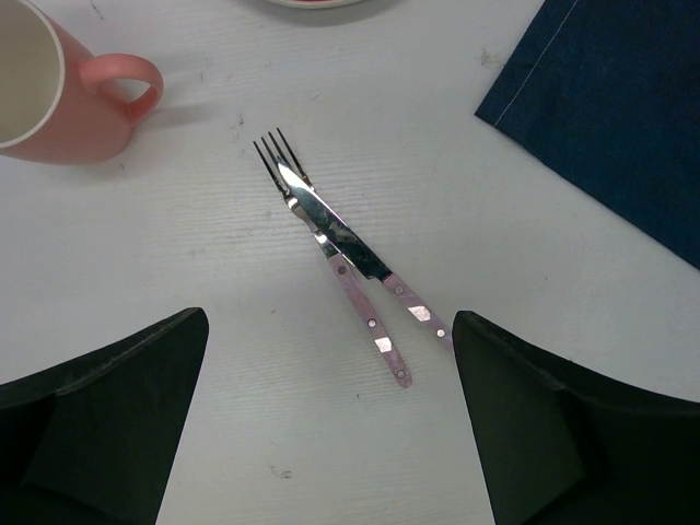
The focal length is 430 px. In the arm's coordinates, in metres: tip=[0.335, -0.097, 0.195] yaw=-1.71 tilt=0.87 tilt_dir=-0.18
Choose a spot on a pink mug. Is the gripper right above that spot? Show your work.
Pink mug: at (67, 114)
Where the gripper would land: (328, 288)
Gap right in the picture ≈ -0.140 m
Gap up in the picture ≈ 0.099 m
Picture right, in the arm's axes = (cos(yaw), sin(yaw)) = (cos(-1.71), sin(-1.71)) = (-0.139, -0.990)
Picture up, in the arm's axes = (-sin(yaw), cos(yaw)) = (0.990, -0.139)
Move = gap right × picture right + gap up × picture up = -0.140 × (-0.139, -0.990) + 0.099 × (0.990, -0.139) = (0.117, 0.125) m
Goal = tip + move = (0.335, -0.097) + (0.117, 0.125) = (0.452, 0.028) m
Distance to move = √(0.117² + 0.125²) = 0.171 m
Lined up (within 0.02 m)? 0.171 ≥ 0.02, so no
